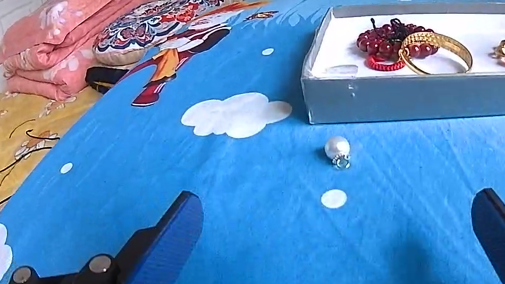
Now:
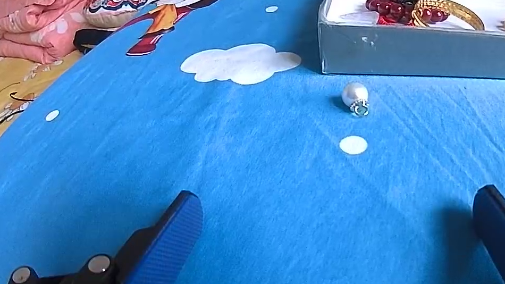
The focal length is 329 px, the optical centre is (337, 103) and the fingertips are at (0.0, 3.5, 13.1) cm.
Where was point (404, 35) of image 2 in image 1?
[384, 85]
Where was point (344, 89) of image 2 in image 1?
[327, 142]
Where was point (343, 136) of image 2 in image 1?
[325, 190]
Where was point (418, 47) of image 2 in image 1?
[399, 94]
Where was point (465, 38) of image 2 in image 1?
[445, 82]
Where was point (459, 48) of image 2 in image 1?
[439, 91]
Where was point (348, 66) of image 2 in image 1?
[334, 116]
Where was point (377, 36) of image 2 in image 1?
[357, 88]
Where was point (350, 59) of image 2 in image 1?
[335, 110]
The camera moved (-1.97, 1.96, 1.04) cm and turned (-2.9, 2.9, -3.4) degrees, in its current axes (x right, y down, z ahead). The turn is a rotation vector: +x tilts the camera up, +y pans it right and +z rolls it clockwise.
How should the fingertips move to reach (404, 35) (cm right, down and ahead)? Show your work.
Match in image 1: (384, 85)
Lens distortion: small
With the camera's turn undone = (384, 85) rotated by (2.9, -2.9, 3.4) degrees = (369, 71)
Disparity in y = 71 - 35 = 36 px
Pixels from centre = 71 - 103 = -32 px
Depth = (focal length * move down - pixels from centre * move ahead) / disparity = (329 * 1.96 - (-32) * 1.04) / 36 = (644.84 - (-33.28)) / 36 = 678.12 / 36 = 18.8 cm
Right of the camera: about 4.0 cm
Down from the camera: about -3.9 cm
From the fingertips = (right, down, depth) - fingertips = (4.0, -3.9, 18.8) - (0.0, 3.5, 13.1) = (4.0, -7.4, 5.7) cm
Between the fingers? no
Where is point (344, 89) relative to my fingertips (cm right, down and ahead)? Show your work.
Match in image 1: (327, 142)
Lens distortion: small
With the camera's turn undone = (327, 142) rotated by (2.9, -2.9, 3.4) degrees = (309, 124)
Disparity in x = 309 - 344 = -35 px
Pixels from centre = 309 - 337 = -28 px
Depth = (focal length * move right - pixels from centre * move ahead) / disparity = (329 * (-1.97) - (-28) * 1.04) / (-35) = (-648.13 - (-29.12)) / (-35) = -619.01 / (-35) = 17.7 cm
Right of the camera = (x - centre x) * depth / focal length = (344 - 337) * 17.7 / 329 = 0.4 cm
Down from the camera = (y - centre y) * depth / focal length = (89 - 103) * 17.7 / 329 = -0.8 cm
From the fingertips = (right, down, depth) - fingertips = (0.4, -0.8, 17.7) - (0.0, 3.5, 13.1) = (0.4, -4.3, 4.6) cm
Between the fingers? no
